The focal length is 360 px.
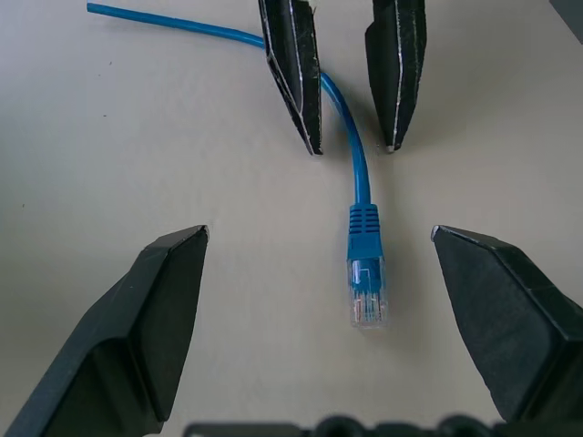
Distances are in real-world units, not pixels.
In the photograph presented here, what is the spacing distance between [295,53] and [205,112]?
0.189 ft

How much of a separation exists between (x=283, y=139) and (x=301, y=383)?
10.0 centimetres

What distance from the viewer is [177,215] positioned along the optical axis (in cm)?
14.7

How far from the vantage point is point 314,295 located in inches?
5.06

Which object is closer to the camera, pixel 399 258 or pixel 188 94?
pixel 399 258

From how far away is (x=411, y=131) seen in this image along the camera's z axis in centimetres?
15.6

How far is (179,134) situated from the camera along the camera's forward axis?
0.543 feet

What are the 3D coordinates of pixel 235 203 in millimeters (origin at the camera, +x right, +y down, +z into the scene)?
(-23, -7, 149)

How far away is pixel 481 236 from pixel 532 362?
0.032 meters

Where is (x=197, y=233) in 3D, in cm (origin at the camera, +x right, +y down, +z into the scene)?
(-2.5, 0.4, 9.6)

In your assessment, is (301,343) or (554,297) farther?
(301,343)

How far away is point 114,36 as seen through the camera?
196 mm

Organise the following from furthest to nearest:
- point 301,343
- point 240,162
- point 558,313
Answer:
point 240,162 > point 301,343 > point 558,313

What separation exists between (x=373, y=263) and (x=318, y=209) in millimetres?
34

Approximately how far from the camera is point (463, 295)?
3.46 inches

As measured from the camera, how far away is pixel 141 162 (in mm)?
159

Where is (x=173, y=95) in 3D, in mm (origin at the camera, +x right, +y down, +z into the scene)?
(-58, -61, 176)

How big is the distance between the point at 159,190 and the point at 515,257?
131mm

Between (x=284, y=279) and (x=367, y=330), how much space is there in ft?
0.112

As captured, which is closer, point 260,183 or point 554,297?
point 554,297

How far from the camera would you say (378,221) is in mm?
131

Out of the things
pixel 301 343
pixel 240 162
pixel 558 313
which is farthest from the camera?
pixel 240 162

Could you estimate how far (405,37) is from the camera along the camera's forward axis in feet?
0.431
